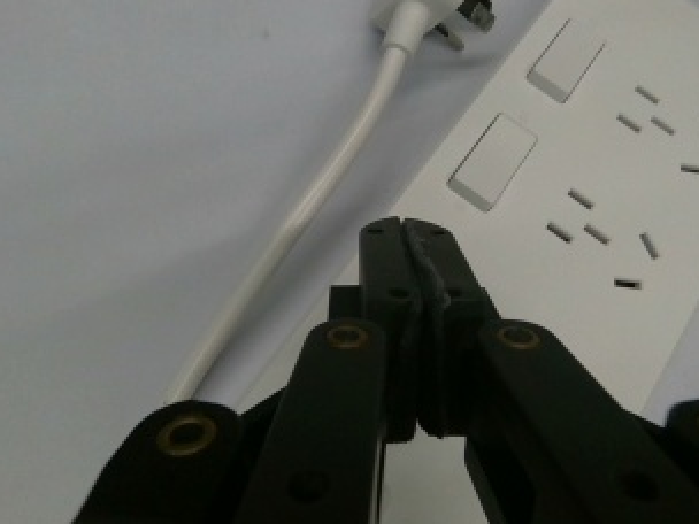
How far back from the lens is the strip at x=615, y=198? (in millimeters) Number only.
139
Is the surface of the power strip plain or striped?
Plain
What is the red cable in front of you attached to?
The cable is white, attached to a plug.
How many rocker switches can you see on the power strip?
You can see two rocker switches.
